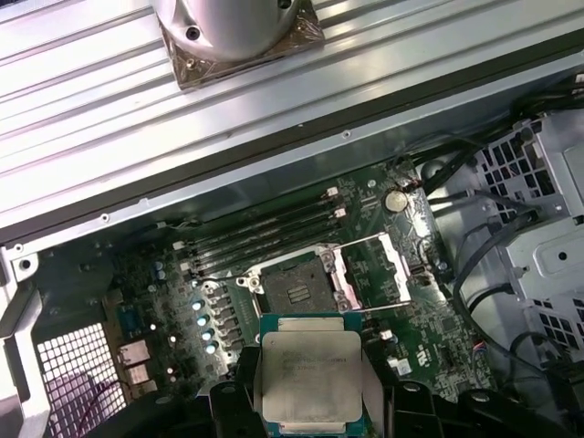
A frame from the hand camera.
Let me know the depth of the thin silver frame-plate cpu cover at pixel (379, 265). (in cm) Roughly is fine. It's roughly 34 centimeters from the lens.
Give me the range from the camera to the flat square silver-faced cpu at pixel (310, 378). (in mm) The flat square silver-faced cpu at pixel (310, 378) sits about 153 millimeters away.
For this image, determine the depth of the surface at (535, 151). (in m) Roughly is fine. The surface at (535, 151) sits about 0.27 meters away.
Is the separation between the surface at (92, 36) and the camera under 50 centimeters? Yes
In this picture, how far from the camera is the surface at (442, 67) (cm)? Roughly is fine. 37 centimeters, roughly.
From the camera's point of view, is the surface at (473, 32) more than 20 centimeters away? Yes
